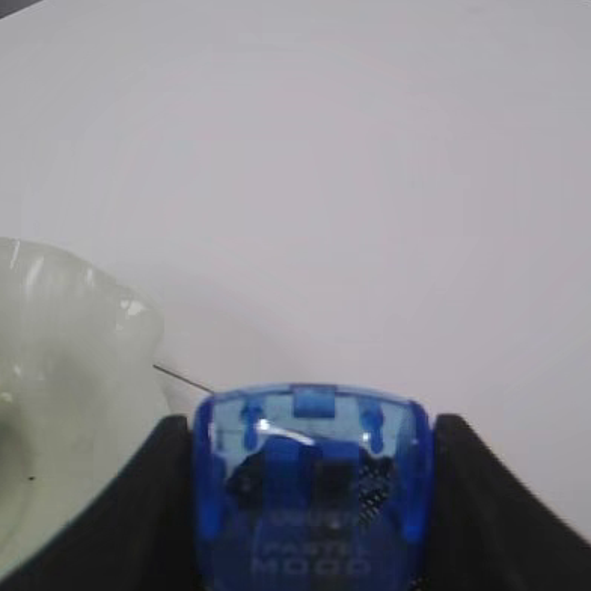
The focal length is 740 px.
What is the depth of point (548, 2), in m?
0.705
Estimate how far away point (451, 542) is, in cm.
9.5
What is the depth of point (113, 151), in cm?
51.7
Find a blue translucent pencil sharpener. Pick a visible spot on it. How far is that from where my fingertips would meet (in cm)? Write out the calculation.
Where the fingertips would meet: pixel (306, 436), depth ≈ 12.1 cm
Blue translucent pencil sharpener: pixel (312, 474), depth ≈ 10.2 cm
Ahead = object depth − fingertip depth = 10.2 − 12.1 = -1.9 cm
Right of the fingertips ≈ 0.1 cm
Down from the fingertips ≈ 0.1 cm
Straight-line distance = √(ahead² + right² + down²) = √((-1.9)² + 0.1² + 0.1²) = 1.9 cm
